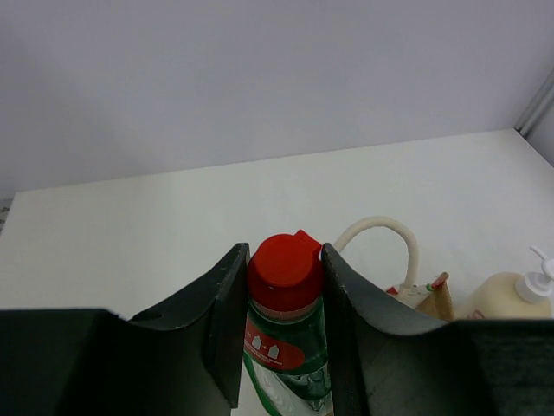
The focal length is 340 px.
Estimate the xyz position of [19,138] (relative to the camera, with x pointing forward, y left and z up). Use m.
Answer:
(0.569, 0.446, 0.120)

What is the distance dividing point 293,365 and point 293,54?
1.699 feet

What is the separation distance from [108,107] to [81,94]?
4.3 cm

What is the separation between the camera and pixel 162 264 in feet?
1.84

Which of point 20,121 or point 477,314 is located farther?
point 20,121

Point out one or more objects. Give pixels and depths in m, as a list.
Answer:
- dark green bottle (290, 347): 0.145 m

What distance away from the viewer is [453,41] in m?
0.60

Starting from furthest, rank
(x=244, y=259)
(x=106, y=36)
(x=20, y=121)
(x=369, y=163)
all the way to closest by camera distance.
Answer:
(x=369, y=163)
(x=20, y=121)
(x=106, y=36)
(x=244, y=259)

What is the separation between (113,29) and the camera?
472 millimetres

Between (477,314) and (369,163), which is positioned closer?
(477,314)

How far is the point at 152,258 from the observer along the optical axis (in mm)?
567

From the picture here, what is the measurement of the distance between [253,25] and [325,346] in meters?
0.49

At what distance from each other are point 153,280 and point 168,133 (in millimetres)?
267

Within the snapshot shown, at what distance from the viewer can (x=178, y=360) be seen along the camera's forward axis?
0.06 metres

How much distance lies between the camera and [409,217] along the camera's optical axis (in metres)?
0.63

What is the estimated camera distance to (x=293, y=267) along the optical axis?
4.93 inches

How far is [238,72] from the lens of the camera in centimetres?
56.0

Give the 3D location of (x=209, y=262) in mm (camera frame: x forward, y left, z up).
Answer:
(565, 119, -89)
